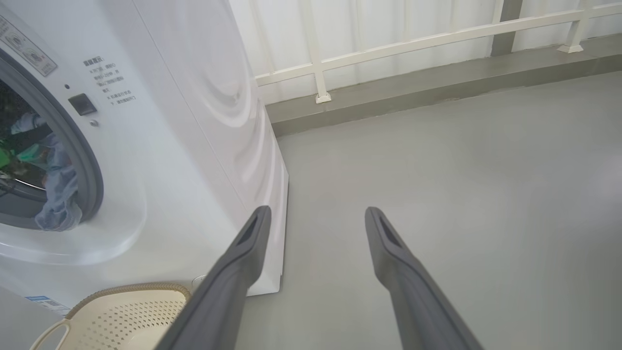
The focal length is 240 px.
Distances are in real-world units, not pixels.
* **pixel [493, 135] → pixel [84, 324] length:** 1210mm
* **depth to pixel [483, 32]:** 1005mm
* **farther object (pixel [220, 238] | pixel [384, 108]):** pixel [384, 108]
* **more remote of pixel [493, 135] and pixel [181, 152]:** pixel [493, 135]
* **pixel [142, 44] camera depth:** 236mm
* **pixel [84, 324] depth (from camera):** 461mm
